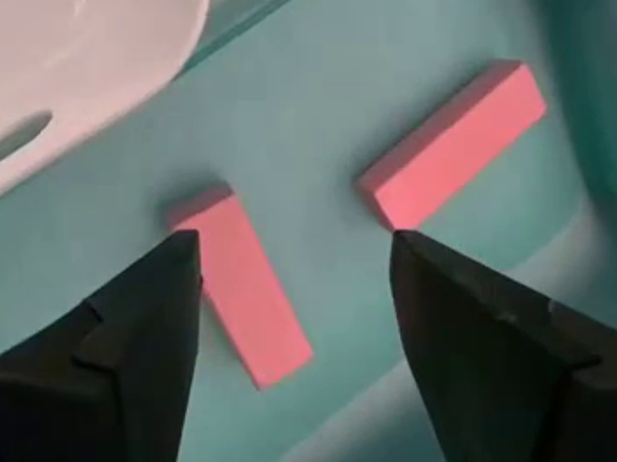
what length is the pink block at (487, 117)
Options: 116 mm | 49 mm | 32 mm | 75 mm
75 mm
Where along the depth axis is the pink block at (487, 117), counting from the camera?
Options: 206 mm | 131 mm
206 mm
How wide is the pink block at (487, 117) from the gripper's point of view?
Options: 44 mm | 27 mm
27 mm
